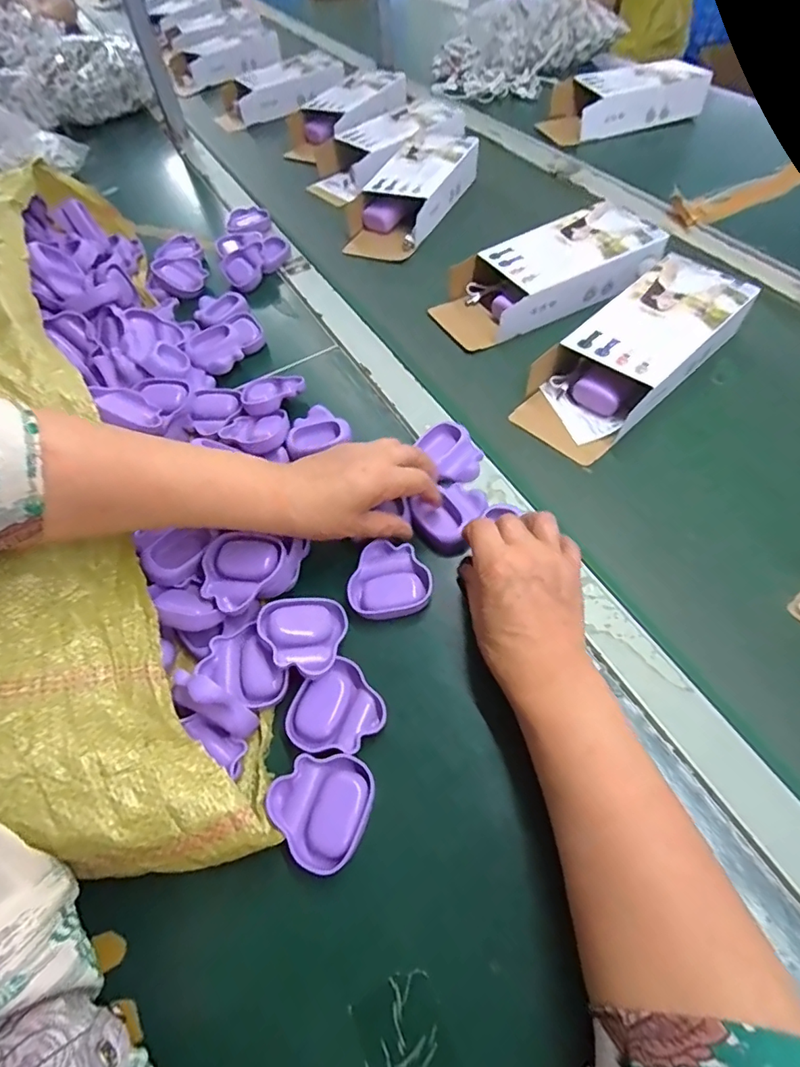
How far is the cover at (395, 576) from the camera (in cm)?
39.8
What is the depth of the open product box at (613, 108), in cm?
78.7
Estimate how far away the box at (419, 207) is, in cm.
71.1
